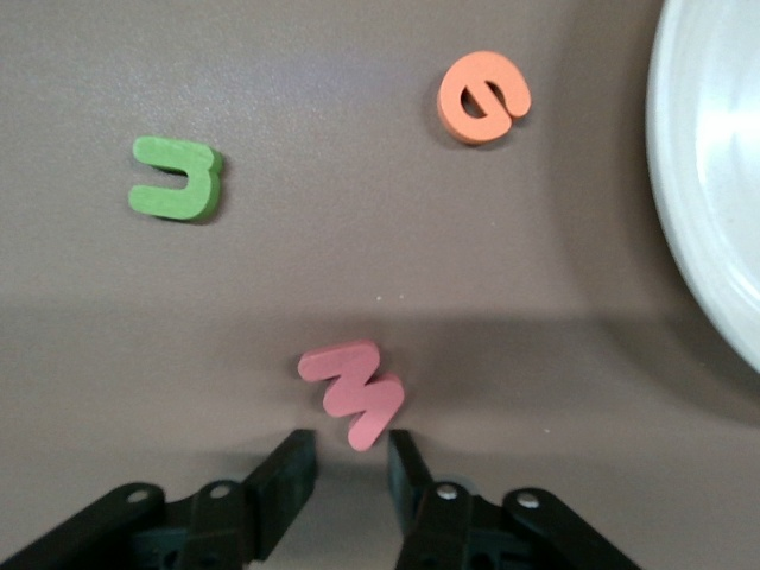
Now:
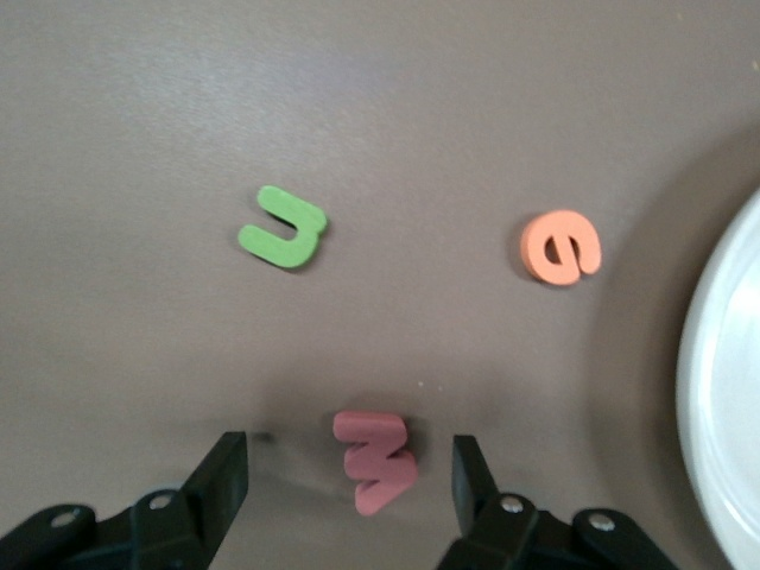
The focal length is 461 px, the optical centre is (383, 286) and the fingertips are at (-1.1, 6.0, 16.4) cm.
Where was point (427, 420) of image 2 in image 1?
[399, 331]
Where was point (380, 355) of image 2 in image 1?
[326, 280]
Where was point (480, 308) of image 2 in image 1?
[416, 196]
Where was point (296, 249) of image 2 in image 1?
[193, 196]
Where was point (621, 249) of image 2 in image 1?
[553, 75]
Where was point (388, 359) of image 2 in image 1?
[336, 281]
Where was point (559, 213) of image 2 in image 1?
[467, 58]
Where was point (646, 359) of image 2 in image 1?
[619, 191]
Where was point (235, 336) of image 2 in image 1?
[169, 308]
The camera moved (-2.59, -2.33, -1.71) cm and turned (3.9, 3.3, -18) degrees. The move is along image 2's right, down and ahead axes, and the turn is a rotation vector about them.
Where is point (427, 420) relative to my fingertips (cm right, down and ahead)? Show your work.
Same point in image 1: (399, 331)
Lens distortion: small
Corrected for the turn = (399, 331) rotated by (-3.9, -3.3, 18) degrees = (353, 361)
Disparity in x = 353 − 427 = -74 px
Pixels from centre = 353 − 383 = -30 px
Depth = (focal length × move right − pixels from centre × move ahead) / disparity = (461 × (-2.59) − (-30) × (-1.71)) / (-74) = (-1193.99 − 51.3) / (-74) = -1245.29 / (-74) = 16.8 cm
Right of the camera = (x − centre x) × depth / focal length = (427 − 383) × 16.8 / 461 = 1.6 cm
Down from the camera = (y − centre y) × depth / focal length = (420 − 286) × 16.8 / 461 = 4.9 cm
Offset = (right, down, depth) − fingertips = (1.6, 4.9, 16.8) − (-1.1, 6.0, 16.4) = (2.7, -1.1, 0.4) cm
Between the fingers? maybe
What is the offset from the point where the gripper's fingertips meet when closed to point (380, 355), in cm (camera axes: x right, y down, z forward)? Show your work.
Same point in image 1: (326, 280)
Lens distortion: small
Corrected for the turn = (326, 280) rotated by (-3.9, -3.3, 18) degrees = (299, 289)
Disparity in x = 299 − 380 = -81 px
Pixels from centre = 299 − 383 = -84 px
Depth = (focal length × move right − pixels from centre × move ahead) / disparity = (461 × (-2.59) − (-84) × (-1.71)) / (-81) = (-1193.99 − 143.64) / (-81) = -1337.63 / (-81) = 16.5 cm
Right of the camera = (x − centre x) × depth / focal length = (380 − 383) × 16.5 / 461 = -0.1 cm
Down from the camera = (y − centre y) × depth / focal length = (355 − 286) × 16.5 / 461 = 2.5 cm
Offset = (right, down, depth) − fingertips = (-0.1, 2.5, 16.5) − (-1.1, 6.0, 16.4) = (1.0, -3.5, 0.1) cm
Between the fingers? no
